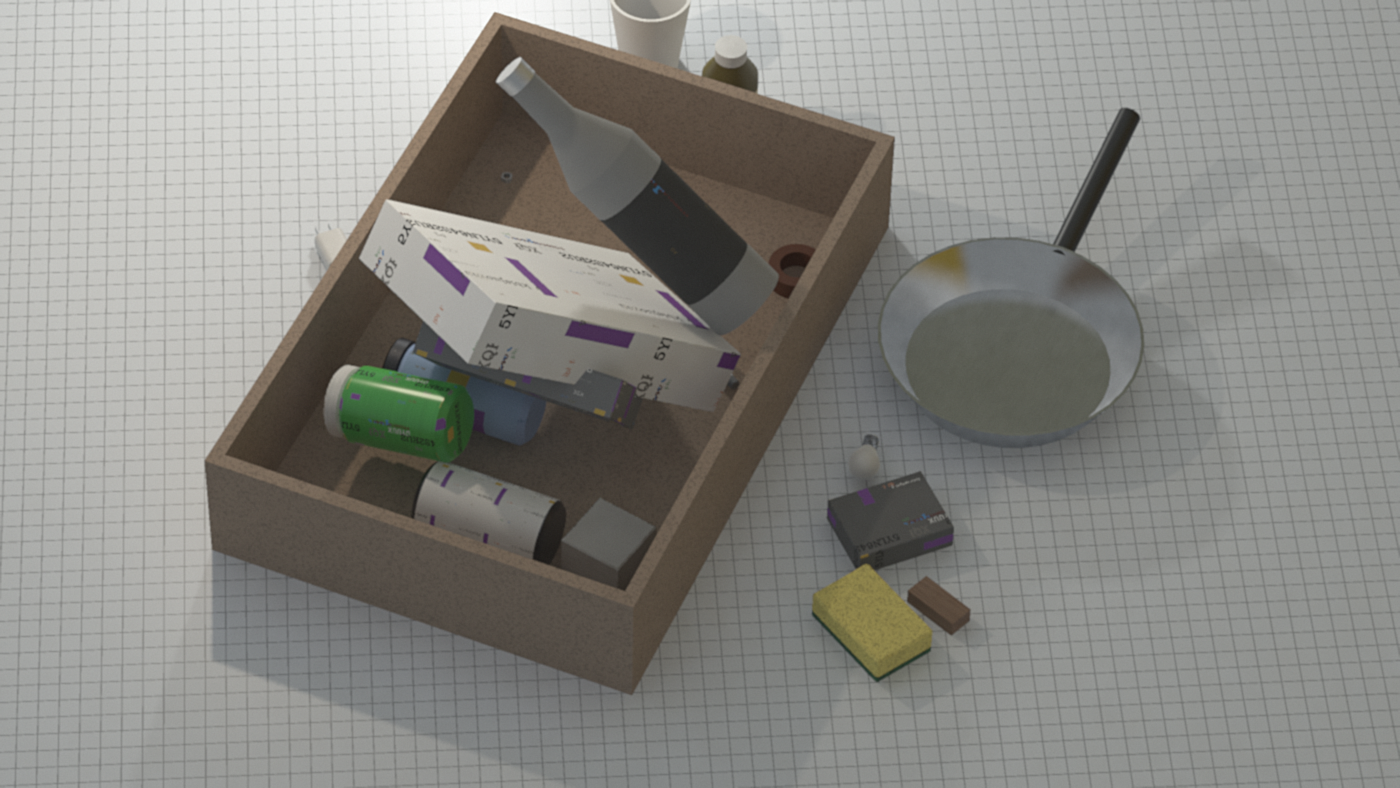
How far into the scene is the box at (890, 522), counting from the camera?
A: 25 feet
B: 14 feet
B: 14 feet
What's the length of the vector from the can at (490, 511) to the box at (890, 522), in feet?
1 foot
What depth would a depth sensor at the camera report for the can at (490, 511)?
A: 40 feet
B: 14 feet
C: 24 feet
B: 14 feet
